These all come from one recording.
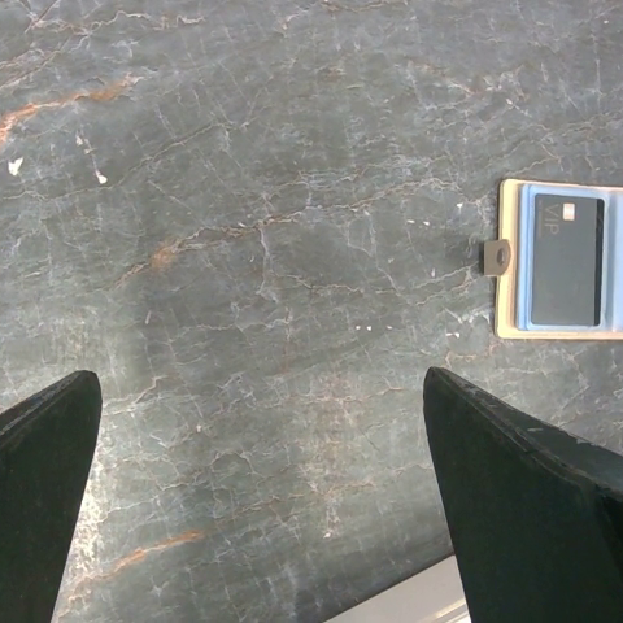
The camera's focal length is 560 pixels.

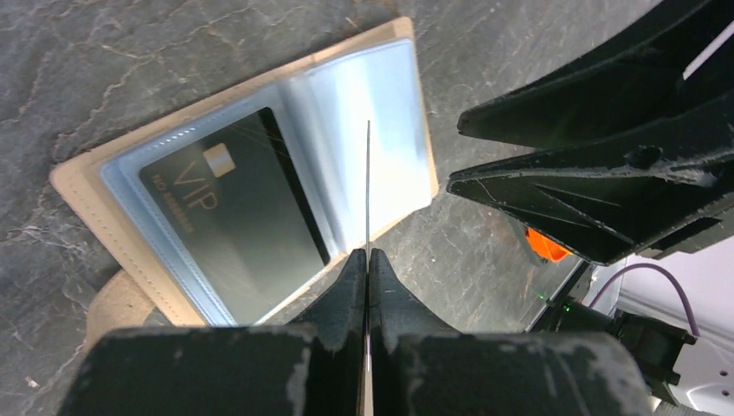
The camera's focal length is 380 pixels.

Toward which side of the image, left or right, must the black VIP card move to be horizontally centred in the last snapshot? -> Right
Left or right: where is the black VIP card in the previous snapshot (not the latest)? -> Right
